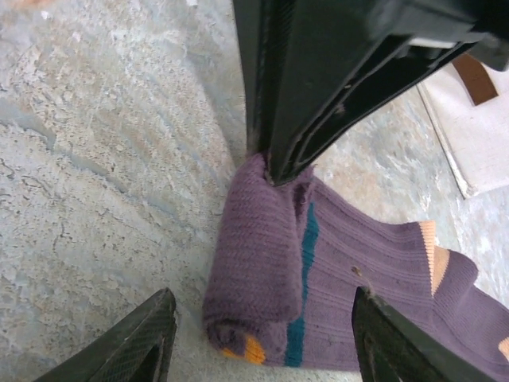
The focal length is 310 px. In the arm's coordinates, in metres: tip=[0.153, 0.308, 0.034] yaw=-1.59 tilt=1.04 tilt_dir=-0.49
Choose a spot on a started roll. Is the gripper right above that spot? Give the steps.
Started roll: at (254, 255)
Going straight down, the gripper lands at: (260, 305)
Gap right in the picture ≈ -0.001 m
Gap up in the picture ≈ 0.016 m
Picture right, in the arm's axes = (cos(yaw), sin(yaw)) = (cos(-1.59), sin(-1.59)) = (-0.019, -1.000)
Picture up, in the arm's axes = (-sin(yaw), cos(yaw)) = (1.000, -0.019)
Move = gap right × picture right + gap up × picture up = -0.001 × (-0.019, -1.000) + 0.016 × (1.000, -0.019) = (0.016, 0.001) m
Goal = tip + move = (0.153, 0.308) + (0.016, 0.001) = (0.169, 0.309) m
Distance to move = √(0.016² + 0.001²) = 0.016 m
Lined up (within 0.02 m)? 0.016 < 0.02, so yes
